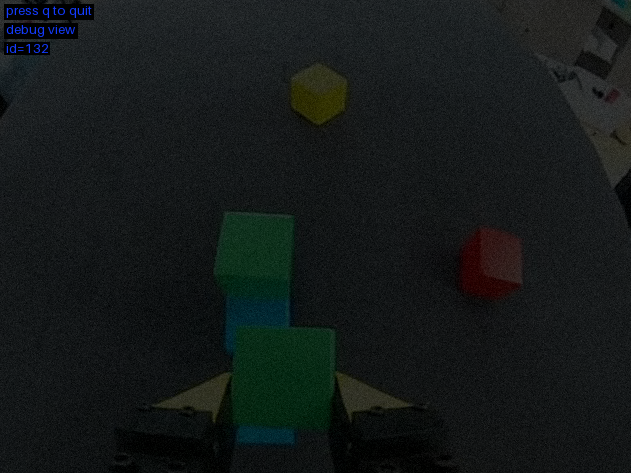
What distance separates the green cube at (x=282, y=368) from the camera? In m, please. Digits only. 0.092
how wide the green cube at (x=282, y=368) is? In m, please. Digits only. 0.029
